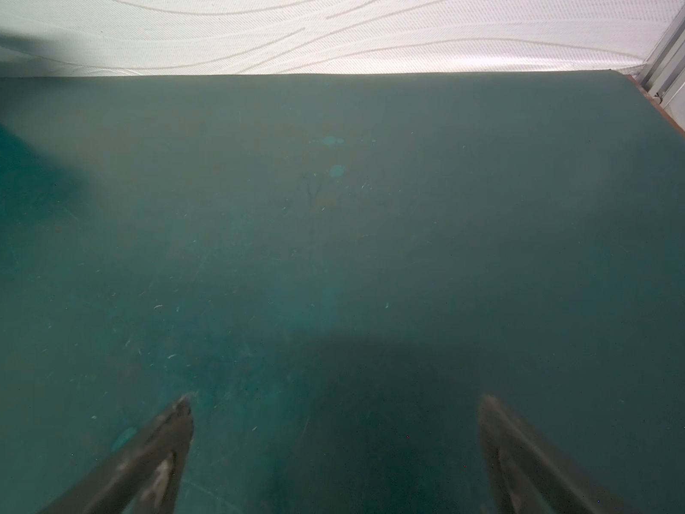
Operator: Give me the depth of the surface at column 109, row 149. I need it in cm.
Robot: It's roughly 29.3 cm from the lens.
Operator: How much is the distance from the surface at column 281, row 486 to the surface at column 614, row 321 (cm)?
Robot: Best guess: 20.9 cm.
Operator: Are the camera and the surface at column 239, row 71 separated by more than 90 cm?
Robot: no
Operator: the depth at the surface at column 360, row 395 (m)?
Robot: That's 0.160 m.
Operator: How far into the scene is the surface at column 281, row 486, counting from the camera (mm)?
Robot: The surface at column 281, row 486 sits about 139 mm away.
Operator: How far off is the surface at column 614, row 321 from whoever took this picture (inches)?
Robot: 7.2 in or so.
